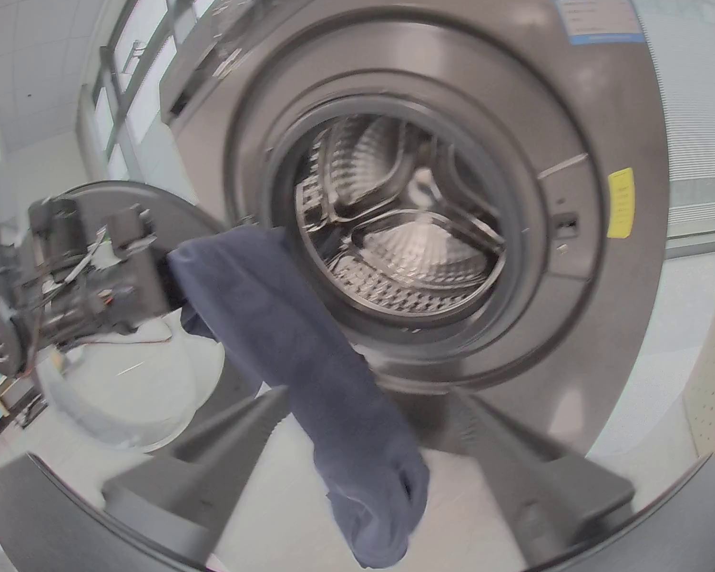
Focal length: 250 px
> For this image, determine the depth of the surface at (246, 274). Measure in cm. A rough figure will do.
18 centimeters
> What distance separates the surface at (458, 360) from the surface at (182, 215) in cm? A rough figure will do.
41 centimeters
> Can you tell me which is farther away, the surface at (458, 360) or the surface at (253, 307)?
The surface at (458, 360)
